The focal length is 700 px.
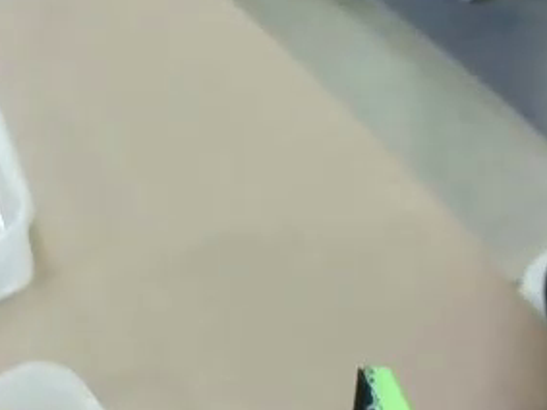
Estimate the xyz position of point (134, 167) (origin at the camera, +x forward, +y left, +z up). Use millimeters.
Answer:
(618, 124, 34)

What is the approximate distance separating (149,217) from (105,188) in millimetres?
50

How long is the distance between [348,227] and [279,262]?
0.073m

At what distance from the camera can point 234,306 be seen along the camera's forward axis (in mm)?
554

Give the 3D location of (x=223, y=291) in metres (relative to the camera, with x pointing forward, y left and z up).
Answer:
(0.560, 0.040, -0.069)

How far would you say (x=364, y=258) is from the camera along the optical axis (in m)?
0.598

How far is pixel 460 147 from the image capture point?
1.757 metres

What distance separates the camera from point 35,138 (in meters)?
0.622

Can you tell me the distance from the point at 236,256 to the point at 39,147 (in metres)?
0.210

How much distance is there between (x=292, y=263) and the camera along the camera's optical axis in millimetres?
584

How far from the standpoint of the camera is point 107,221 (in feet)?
1.905

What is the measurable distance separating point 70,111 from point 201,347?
0.270 meters

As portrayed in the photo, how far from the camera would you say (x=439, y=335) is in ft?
1.856

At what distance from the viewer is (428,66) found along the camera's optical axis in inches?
75.74

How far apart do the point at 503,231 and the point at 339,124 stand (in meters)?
1.072

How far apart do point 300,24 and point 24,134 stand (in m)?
1.451

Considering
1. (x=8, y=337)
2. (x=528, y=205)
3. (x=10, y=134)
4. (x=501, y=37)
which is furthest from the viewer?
(x=501, y=37)

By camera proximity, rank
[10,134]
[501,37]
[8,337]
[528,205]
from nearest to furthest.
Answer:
1. [8,337]
2. [10,134]
3. [528,205]
4. [501,37]

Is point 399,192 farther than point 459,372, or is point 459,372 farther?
point 399,192

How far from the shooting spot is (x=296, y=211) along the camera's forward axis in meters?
0.615

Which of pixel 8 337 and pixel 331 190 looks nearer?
pixel 8 337

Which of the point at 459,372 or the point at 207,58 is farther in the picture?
the point at 207,58

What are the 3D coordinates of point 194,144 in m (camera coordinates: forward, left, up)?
(0.642, 0.072, 0.056)
